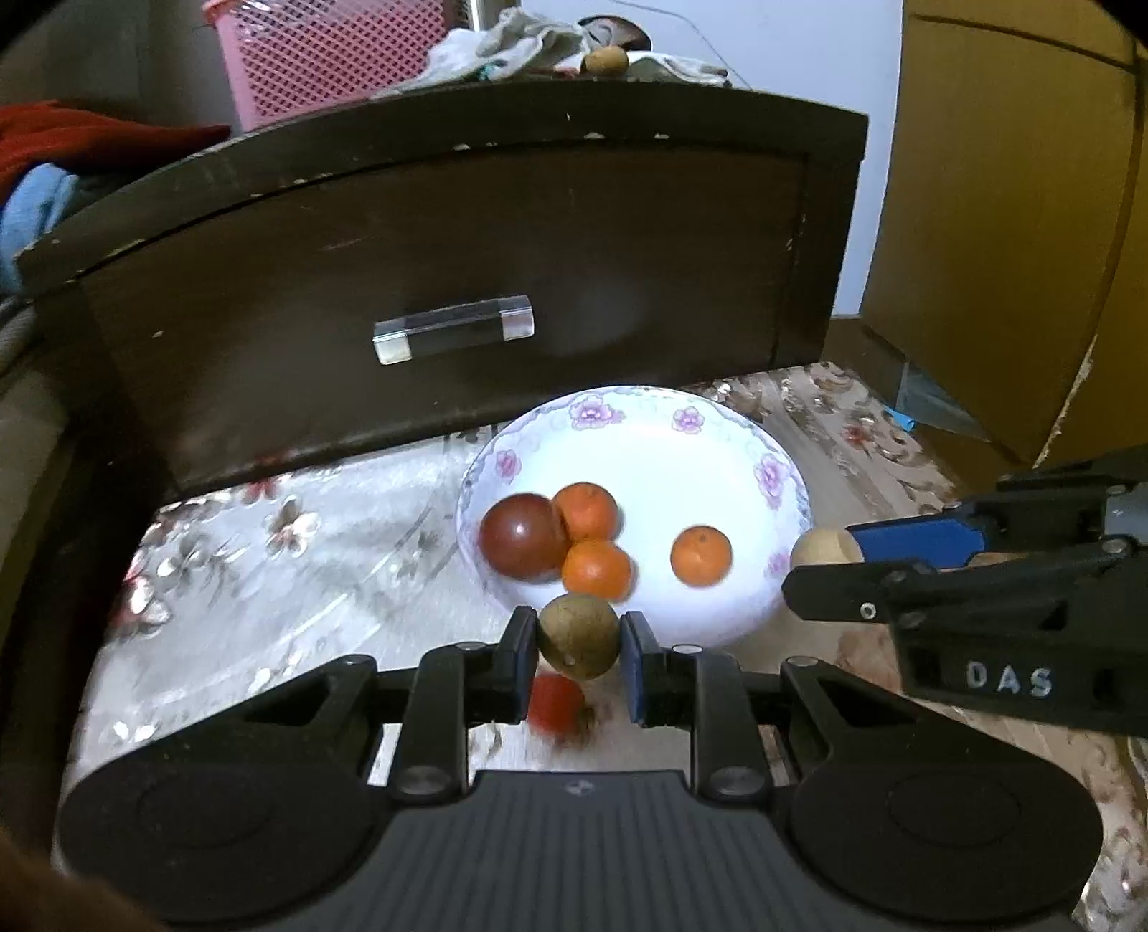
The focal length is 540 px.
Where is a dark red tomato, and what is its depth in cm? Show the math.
Pixel: (522, 536)
Edge pixels: (479, 528), (569, 546)
Apparent size = sqrt((569 - 479)^2 + (546 - 528)^2) = 92 px
True size ≈ 4.3 cm
Distance = focal length * true size / apparent size = 540 * 4.3 / 92 = 25.2 cm
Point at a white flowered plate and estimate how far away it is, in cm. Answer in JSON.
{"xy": [718, 431], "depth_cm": 30.8}
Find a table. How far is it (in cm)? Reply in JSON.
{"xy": [216, 574], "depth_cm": 27.2}
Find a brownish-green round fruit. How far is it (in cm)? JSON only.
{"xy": [578, 636], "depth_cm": 13.9}
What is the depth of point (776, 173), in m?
0.27
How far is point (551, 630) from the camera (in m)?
0.14
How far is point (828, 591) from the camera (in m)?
0.15
